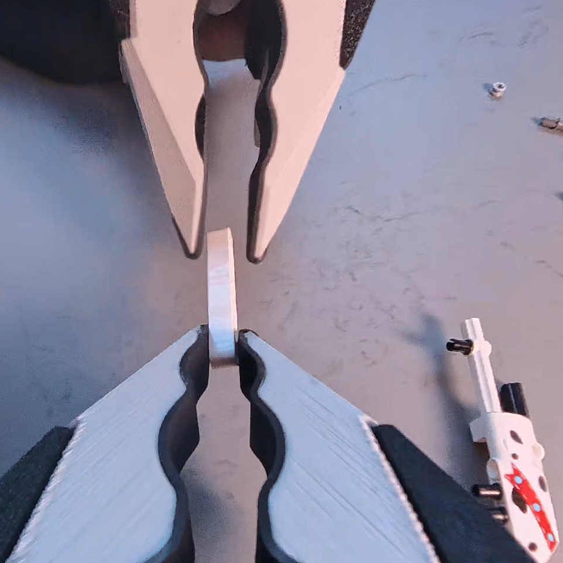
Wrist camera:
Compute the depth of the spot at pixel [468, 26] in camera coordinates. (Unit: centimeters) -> 35.2 cm
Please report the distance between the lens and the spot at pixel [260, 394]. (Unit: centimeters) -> 10.3 cm
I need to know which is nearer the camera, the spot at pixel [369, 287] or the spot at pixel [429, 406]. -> The spot at pixel [429, 406]
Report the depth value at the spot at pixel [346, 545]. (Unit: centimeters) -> 6.6 cm
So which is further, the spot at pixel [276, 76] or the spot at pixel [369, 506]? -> The spot at pixel [276, 76]
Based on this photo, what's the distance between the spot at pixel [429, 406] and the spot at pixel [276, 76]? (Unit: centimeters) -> 13.1 cm
